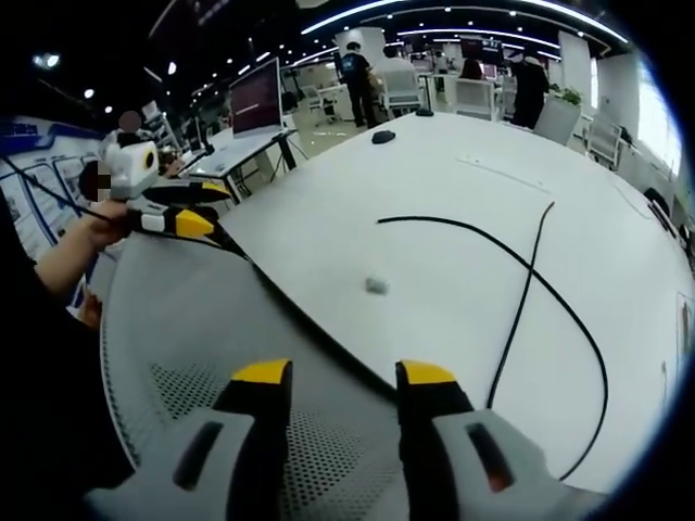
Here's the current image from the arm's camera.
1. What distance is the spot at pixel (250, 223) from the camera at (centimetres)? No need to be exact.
Around 54 cm.
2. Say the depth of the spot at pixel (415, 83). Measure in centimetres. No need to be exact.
Around 208 cm.
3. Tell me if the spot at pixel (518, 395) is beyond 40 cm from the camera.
No.
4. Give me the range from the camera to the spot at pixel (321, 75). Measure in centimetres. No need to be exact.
Around 413 cm.
